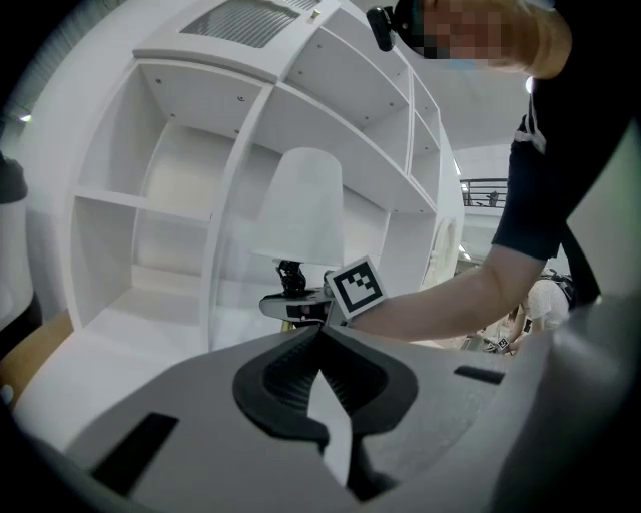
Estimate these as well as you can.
Teleop here, how wide is the lamp shade near column 301, row 204 so I can set the jaws? Answer: 0.114 m.
Please tell me the depth of the lamp shade near column 301, row 204 as seen from the camera. Answer: 0.187 m.
